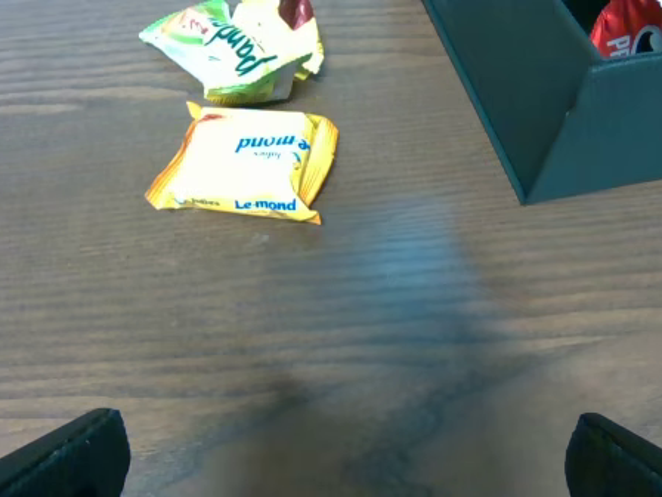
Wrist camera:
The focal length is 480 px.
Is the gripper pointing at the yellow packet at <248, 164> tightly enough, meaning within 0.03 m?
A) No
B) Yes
A) No
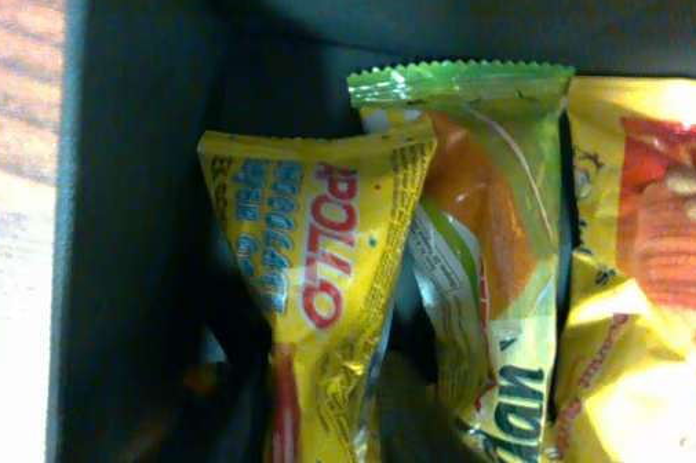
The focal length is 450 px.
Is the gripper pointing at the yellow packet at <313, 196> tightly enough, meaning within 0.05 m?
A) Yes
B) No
A) Yes
